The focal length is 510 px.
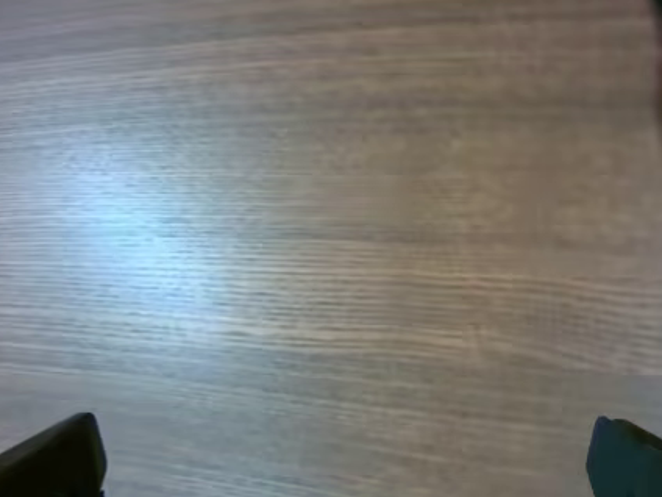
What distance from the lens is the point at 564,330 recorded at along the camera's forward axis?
0.202m

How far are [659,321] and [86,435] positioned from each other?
0.201m

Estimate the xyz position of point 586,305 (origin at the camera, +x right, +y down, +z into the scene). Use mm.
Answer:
(104, 23, 201)

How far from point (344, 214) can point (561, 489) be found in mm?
146

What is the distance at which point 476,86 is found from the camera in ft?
0.732

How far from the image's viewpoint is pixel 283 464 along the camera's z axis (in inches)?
8.92

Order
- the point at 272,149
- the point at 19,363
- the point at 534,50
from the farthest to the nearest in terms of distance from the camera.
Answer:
the point at 19,363, the point at 272,149, the point at 534,50

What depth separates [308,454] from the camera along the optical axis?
22.4 cm

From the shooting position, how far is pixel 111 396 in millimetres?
254

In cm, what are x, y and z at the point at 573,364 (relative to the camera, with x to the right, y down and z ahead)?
(9.9, 4.7, 19.9)

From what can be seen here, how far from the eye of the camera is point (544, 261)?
207 mm

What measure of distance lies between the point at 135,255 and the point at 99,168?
5.3 cm

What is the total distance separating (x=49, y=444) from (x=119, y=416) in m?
0.189

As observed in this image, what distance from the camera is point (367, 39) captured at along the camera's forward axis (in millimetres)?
240

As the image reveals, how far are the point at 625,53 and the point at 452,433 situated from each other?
0.176 metres

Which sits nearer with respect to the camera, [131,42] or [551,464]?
[551,464]

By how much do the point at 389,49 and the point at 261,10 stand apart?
0.071 m

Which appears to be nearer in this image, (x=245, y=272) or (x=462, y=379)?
(x=462, y=379)

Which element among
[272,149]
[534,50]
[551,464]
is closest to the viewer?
[551,464]

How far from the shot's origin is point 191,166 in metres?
0.257

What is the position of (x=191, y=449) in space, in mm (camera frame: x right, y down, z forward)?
(-65, 94, 239)

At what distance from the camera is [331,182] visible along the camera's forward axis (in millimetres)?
236
